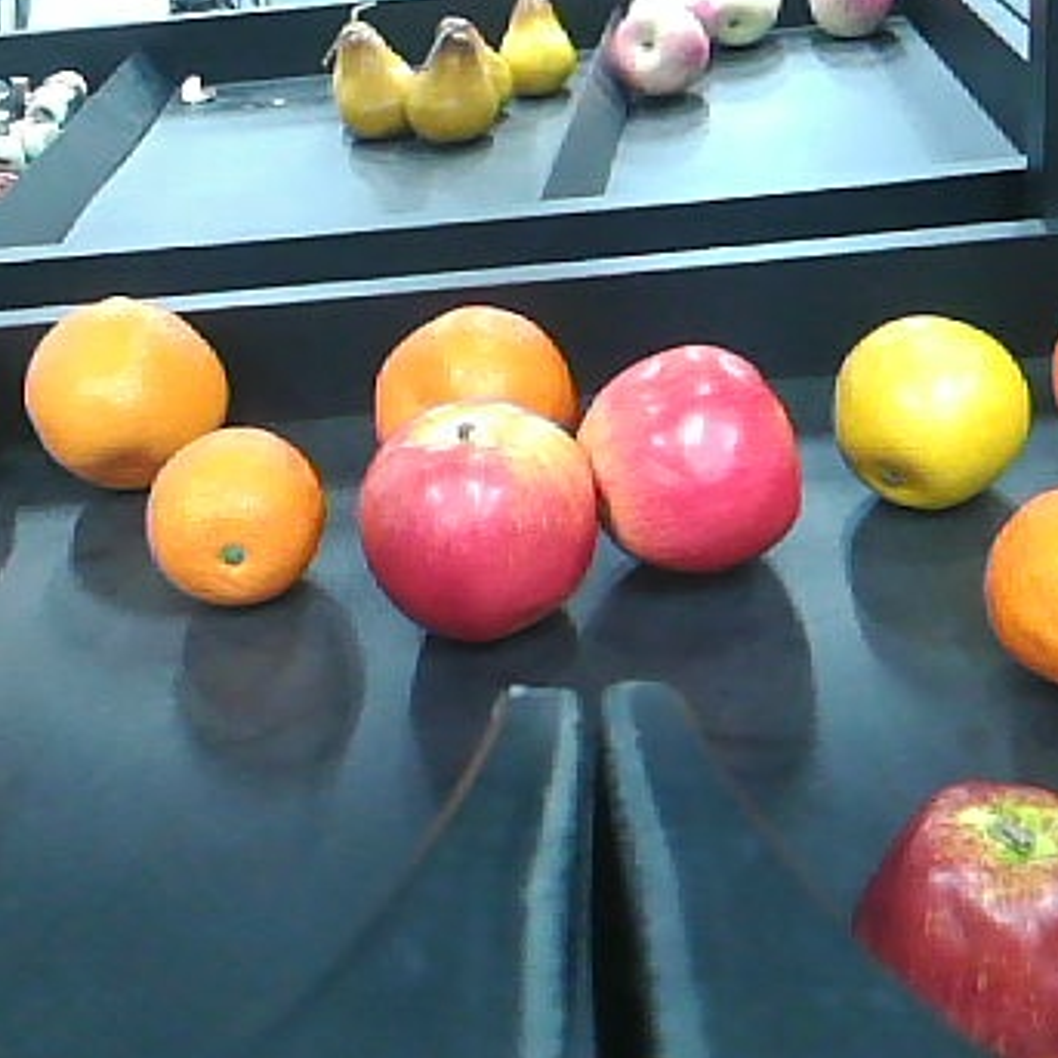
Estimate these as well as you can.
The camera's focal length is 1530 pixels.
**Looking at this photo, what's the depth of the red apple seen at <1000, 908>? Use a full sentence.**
The range from the camera to the red apple seen at <1000, 908> is 14 inches.

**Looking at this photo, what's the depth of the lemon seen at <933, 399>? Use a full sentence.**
The range from the camera to the lemon seen at <933, 399> is 25 inches.

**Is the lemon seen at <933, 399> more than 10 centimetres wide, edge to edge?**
No.

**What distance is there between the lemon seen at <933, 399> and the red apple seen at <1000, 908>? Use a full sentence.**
The real-world distance between the lemon seen at <933, 399> and the red apple seen at <1000, 908> is approximately 12 inches.

